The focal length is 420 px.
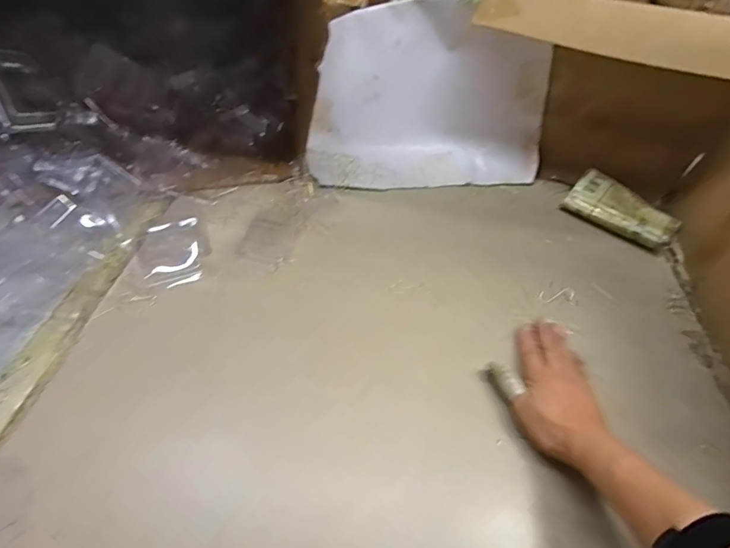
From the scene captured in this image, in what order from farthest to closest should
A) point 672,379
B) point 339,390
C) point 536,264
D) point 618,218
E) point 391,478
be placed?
point 618,218
point 536,264
point 672,379
point 339,390
point 391,478

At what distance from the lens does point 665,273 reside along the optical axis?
621 millimetres

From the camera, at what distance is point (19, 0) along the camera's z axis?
1.625 feet

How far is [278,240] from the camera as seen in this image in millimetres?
568

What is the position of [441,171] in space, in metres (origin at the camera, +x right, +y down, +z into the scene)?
(0.131, -0.179, 0.747)

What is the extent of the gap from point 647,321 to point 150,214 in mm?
680

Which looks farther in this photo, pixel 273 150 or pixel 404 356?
pixel 273 150

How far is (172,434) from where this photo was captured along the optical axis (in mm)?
389

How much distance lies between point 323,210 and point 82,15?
424mm

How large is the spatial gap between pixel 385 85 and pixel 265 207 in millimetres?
309

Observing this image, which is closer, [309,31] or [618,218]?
[309,31]

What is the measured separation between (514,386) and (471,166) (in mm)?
427

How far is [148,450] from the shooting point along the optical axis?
37.8cm

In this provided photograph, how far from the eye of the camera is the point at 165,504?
0.36 m

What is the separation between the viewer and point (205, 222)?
1.892ft

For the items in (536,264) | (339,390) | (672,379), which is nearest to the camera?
(339,390)

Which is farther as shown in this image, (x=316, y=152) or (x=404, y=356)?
(x=316, y=152)

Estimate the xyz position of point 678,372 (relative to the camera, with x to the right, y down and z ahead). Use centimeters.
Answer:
(36.0, 11.4, 52.0)

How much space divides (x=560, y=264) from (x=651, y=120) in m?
0.27

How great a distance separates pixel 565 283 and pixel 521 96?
1.055ft

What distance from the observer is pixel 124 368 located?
42.8 centimetres

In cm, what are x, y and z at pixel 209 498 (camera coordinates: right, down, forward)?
(-14.3, 20.4, 37.1)

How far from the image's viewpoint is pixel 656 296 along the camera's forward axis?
0.59m
